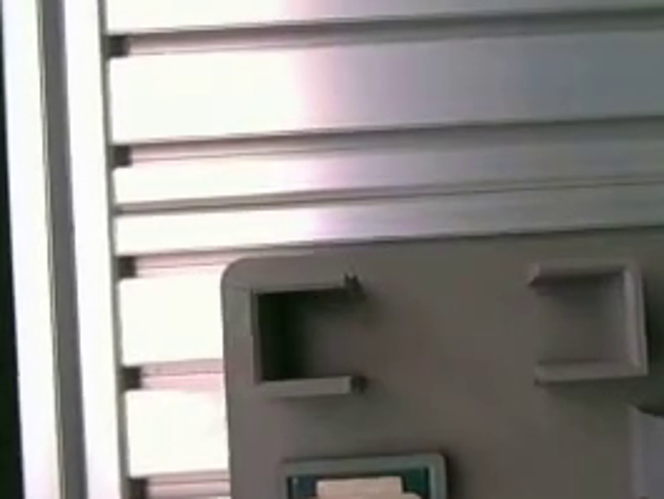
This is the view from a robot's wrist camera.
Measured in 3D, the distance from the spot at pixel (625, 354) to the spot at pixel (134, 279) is 17.6 centimetres.
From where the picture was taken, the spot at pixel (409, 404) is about 34.7 centimetres away.
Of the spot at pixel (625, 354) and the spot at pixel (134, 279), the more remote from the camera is the spot at pixel (134, 279).
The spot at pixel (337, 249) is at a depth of 36.1 centimetres.
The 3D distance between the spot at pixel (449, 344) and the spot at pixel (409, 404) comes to 2.5 centimetres.
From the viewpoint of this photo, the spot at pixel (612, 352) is 33.1 centimetres away.
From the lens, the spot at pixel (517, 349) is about 34.4 centimetres away.
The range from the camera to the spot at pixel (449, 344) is 34.7 centimetres.
